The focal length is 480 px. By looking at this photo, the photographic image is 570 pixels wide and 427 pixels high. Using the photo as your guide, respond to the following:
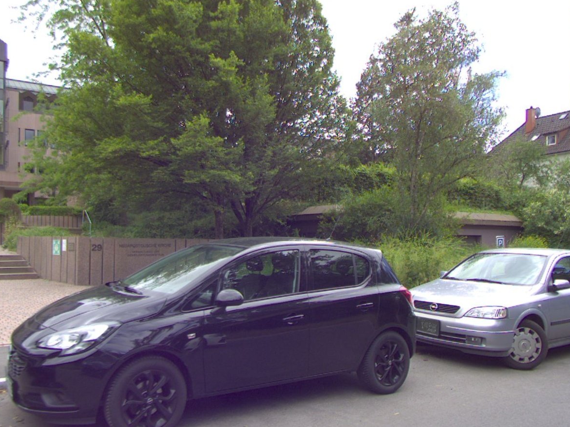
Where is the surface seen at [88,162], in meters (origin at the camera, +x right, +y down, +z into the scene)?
(-5.44, -1.37, 12.71)

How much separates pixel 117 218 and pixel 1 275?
12.2m

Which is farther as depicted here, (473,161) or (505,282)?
(473,161)

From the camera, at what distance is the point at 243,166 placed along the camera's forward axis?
14336 millimetres

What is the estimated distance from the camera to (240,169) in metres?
14.8

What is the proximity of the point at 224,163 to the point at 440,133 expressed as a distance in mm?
8457

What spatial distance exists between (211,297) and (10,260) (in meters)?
12.2

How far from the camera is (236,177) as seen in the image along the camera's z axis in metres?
13.3

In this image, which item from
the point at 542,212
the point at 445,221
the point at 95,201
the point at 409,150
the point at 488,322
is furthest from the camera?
the point at 542,212

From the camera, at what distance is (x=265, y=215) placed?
80.7 ft

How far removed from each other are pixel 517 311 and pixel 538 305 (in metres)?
0.38

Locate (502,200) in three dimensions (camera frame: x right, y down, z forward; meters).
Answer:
(13.81, -0.75, 32.61)

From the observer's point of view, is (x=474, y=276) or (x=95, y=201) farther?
(x=95, y=201)

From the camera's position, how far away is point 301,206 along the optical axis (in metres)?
24.4

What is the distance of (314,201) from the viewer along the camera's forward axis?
24237mm

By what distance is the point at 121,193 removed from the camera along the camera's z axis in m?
15.0

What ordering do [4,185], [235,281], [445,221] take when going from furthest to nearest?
[4,185], [445,221], [235,281]

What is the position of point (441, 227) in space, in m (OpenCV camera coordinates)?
(6.15, 0.57, 19.89)

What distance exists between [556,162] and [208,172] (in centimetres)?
3608

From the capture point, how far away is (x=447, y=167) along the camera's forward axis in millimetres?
17556

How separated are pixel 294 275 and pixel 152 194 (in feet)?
36.7

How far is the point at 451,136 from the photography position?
19778 millimetres

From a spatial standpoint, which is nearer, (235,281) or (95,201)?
(235,281)
